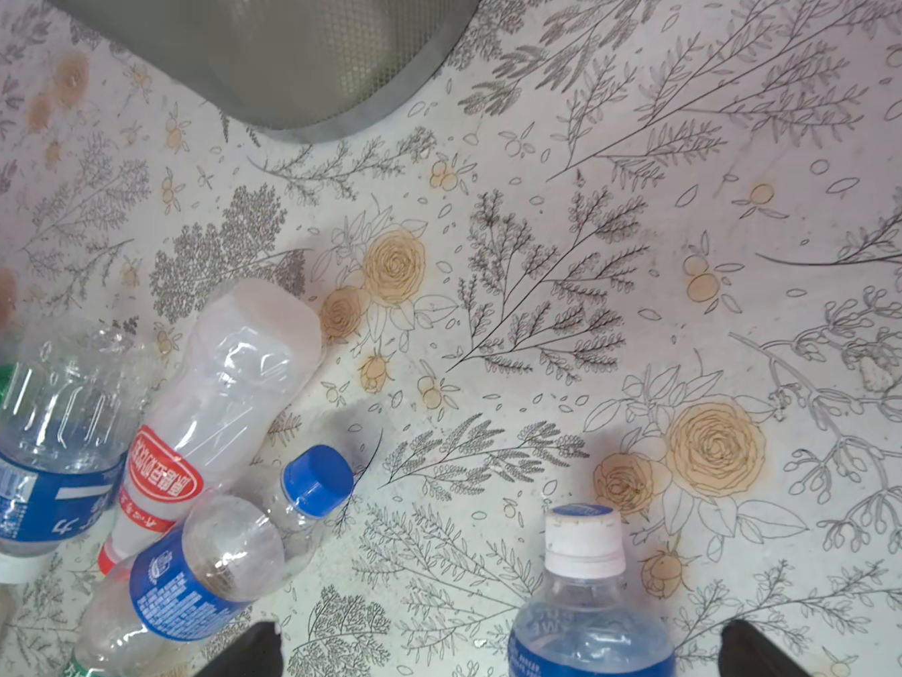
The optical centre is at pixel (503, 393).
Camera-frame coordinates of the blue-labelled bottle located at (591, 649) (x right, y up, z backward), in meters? 0.031, -0.084, -0.157
